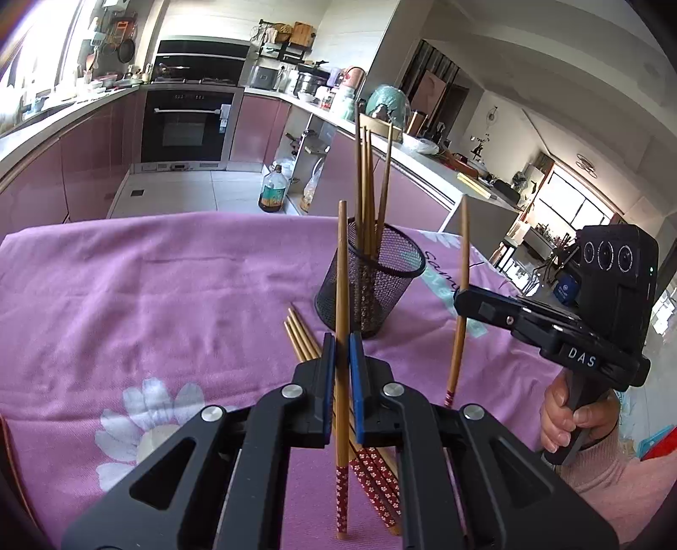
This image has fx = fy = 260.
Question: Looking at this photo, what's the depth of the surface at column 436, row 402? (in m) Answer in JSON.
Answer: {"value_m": 0.2}

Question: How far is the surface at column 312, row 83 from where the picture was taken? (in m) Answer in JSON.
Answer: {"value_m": 1.6}

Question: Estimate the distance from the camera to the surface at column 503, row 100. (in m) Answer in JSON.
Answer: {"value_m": 3.4}

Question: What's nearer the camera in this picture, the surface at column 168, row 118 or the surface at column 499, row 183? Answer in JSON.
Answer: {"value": "surface at column 168, row 118"}

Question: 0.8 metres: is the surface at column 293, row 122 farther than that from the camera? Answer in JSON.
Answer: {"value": true}

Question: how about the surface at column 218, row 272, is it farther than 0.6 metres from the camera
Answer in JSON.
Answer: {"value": false}

